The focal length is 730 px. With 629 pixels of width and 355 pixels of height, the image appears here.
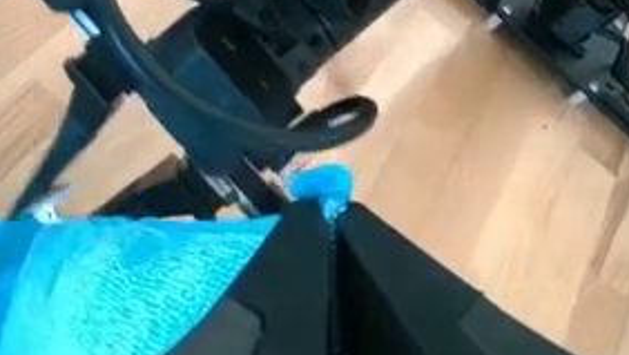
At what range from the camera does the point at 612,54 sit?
0.721 metres

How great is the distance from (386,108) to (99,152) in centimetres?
23.9

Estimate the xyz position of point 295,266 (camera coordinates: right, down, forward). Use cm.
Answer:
(-0.2, 1.0, 8.3)

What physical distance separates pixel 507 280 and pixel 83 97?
1.267ft

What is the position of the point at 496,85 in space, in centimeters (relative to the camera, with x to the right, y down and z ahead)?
(16.0, -8.2, 65.7)

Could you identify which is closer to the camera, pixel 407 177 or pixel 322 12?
pixel 322 12

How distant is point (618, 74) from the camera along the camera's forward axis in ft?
2.341

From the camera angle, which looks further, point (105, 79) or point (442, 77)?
point (442, 77)

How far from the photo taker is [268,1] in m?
0.294

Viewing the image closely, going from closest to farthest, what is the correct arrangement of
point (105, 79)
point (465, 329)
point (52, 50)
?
1. point (465, 329)
2. point (105, 79)
3. point (52, 50)

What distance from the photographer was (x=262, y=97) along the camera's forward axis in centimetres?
28.0

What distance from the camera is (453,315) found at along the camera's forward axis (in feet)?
0.235

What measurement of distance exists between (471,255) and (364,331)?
498 millimetres

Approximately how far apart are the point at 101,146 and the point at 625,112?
50.3cm

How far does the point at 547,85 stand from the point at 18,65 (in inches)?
18.73

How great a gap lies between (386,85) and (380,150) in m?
0.062

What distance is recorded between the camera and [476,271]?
562mm

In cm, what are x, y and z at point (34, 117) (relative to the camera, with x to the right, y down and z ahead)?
(-17.4, -3.7, 43.4)

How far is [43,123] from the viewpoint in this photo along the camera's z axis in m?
0.435

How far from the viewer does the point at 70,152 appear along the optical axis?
30.6 centimetres

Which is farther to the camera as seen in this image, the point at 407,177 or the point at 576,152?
the point at 576,152

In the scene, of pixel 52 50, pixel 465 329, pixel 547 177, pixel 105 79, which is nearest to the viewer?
pixel 465 329

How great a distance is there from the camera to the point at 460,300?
0.246ft
